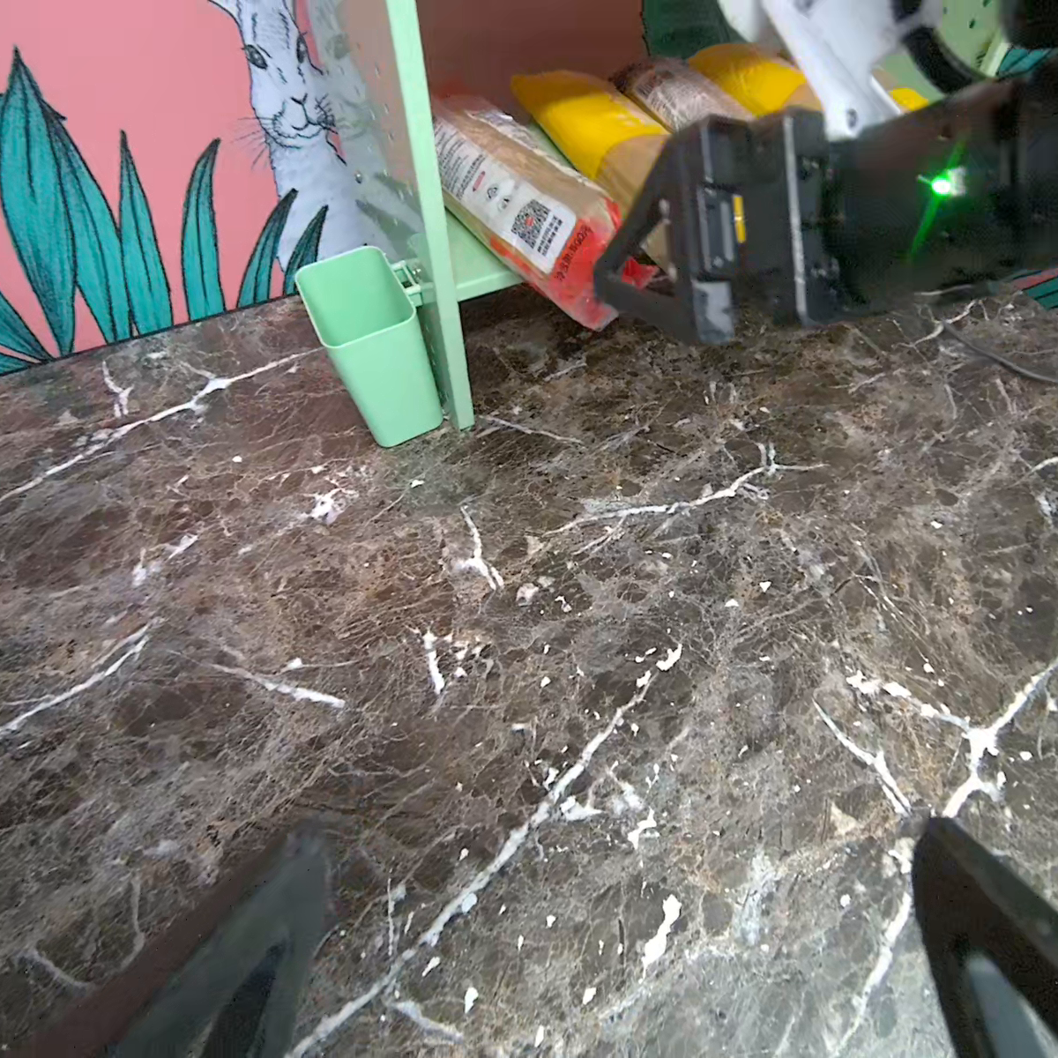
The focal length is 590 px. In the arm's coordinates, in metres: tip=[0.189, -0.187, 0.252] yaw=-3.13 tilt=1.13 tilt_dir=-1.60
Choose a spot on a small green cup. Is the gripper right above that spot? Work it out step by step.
Small green cup: pixel (359, 306)
Spot straight below the gripper: (573, 959)
Offset right in the picture ~ -0.170 m
Offset up in the picture ~ 0.363 m
Picture right, in the arm's axes = (cos(yaw), sin(yaw)) = (cos(-3.13), sin(-3.13)) = (-1.000, -0.012)
Picture up, in the arm's axes = (-sin(yaw), cos(yaw)) = (0.012, -1.000)
Move = offset right * picture right + offset up * picture up = -0.170 * (-1.000, -0.012) + 0.363 * (0.012, -1.000) = (0.174, -0.361) m
Goal = tip + move = (0.189, -0.187) + (0.174, -0.361) = (0.363, -0.548) m
Distance to move = sqrt(0.174**2 + (-0.361)**2) = 0.401 m
Lined up (within 0.02 m)? 0.401 >= 0.02, so no
